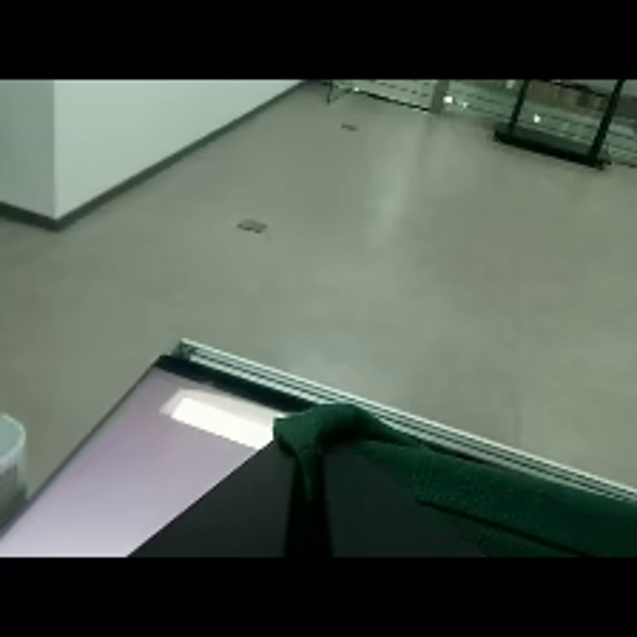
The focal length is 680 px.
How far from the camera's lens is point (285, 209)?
2475 millimetres

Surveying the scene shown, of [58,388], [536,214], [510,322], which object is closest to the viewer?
[58,388]

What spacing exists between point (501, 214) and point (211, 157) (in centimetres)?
120.4

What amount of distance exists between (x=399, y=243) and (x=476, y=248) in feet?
0.969

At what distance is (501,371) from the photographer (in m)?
1.819

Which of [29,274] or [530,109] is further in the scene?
[530,109]

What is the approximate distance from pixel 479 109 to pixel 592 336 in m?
2.031

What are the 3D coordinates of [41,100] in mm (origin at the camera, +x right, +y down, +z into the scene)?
(-674, -603, 1799)

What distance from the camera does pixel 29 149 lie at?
1881 millimetres

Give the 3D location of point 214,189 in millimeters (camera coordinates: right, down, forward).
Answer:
(-302, -517, 2510)

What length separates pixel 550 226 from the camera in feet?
9.098

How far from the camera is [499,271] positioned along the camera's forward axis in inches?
92.53

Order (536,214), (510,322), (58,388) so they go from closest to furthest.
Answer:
(58,388)
(510,322)
(536,214)

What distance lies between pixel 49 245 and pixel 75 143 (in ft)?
1.001

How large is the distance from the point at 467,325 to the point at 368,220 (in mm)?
695

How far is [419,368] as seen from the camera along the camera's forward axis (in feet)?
5.768

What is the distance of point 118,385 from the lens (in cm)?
146.9

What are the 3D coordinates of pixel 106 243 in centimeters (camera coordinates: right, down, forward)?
(-55.8, -25.4, 200.1)

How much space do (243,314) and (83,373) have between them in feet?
1.617

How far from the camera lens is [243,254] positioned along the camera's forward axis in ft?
6.973

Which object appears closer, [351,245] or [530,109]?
[351,245]

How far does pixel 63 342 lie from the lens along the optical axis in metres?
1.558

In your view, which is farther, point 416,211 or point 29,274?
point 416,211
